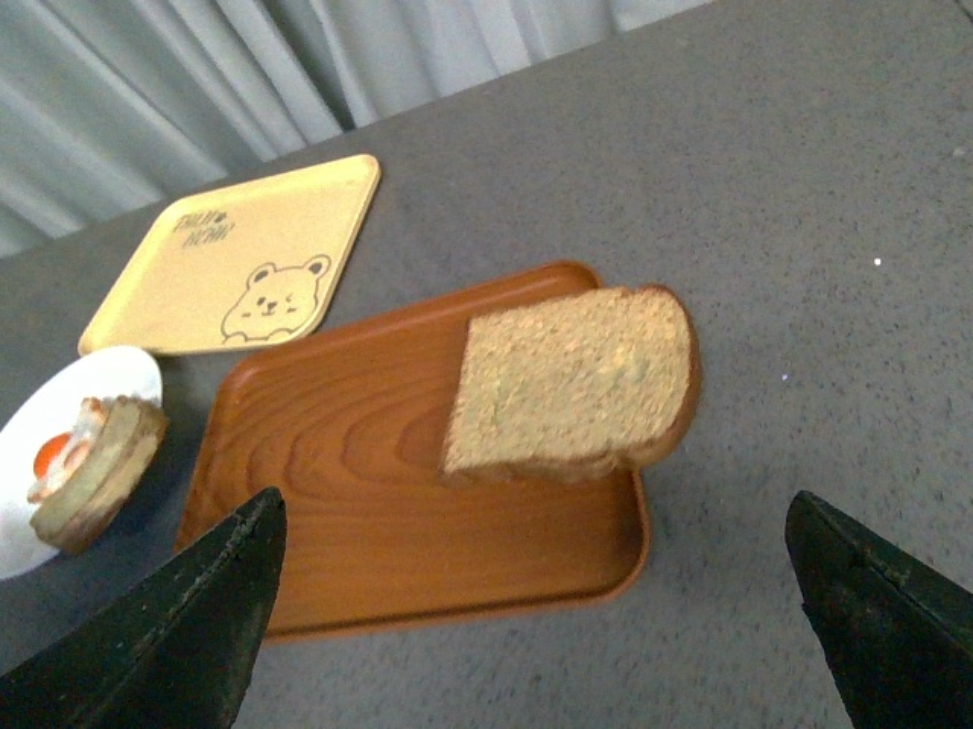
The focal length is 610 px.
My fingers vs the brown wooden tray at (350, 488): how far apart, left to right?
Answer: With respect to the gripper tips, the lateral displacement of the brown wooden tray at (350, 488) is 95 millimeters left.
